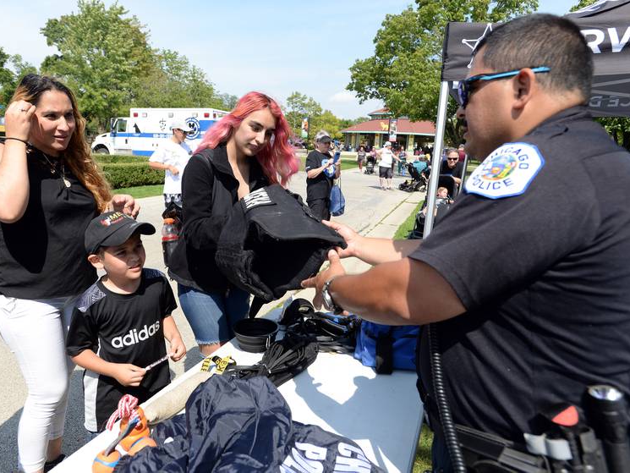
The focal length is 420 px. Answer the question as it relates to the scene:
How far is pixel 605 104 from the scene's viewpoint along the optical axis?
549 cm

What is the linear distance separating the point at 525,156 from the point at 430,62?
27998 mm

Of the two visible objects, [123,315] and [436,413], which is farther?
[123,315]

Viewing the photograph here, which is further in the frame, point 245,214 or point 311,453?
point 245,214

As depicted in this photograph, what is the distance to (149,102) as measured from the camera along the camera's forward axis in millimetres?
34396

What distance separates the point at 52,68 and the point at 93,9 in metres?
8.78

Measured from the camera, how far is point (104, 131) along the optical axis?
32133 millimetres

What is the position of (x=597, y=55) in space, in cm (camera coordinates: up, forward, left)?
(179, 423, -279)

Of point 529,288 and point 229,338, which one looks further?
point 229,338

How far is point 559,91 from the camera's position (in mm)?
1140

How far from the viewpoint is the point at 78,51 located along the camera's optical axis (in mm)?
27393

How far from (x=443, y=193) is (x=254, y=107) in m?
5.99

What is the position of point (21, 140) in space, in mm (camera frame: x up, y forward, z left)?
(453, 1964, 1378)

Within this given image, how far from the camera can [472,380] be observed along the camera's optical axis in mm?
1202

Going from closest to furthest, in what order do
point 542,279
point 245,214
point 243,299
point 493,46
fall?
point 542,279 → point 493,46 → point 245,214 → point 243,299

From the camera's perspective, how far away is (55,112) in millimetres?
2134

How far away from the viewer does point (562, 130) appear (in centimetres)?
107

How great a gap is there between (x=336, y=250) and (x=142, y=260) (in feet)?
3.47

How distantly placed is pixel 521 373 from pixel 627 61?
443cm

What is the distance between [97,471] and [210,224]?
3.87ft

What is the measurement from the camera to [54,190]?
84.9 inches

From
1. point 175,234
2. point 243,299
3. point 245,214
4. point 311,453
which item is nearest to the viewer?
point 311,453

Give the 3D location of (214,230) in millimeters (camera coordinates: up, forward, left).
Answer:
(31, 2210, 528)
